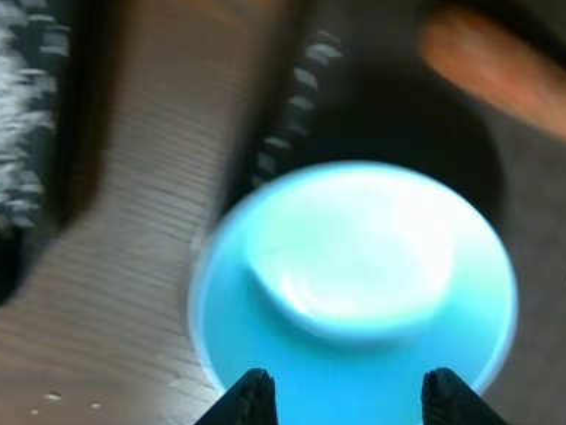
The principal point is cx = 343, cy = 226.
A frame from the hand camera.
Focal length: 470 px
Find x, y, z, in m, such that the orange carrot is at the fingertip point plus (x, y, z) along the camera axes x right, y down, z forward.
(0.049, -0.094, 0.073)
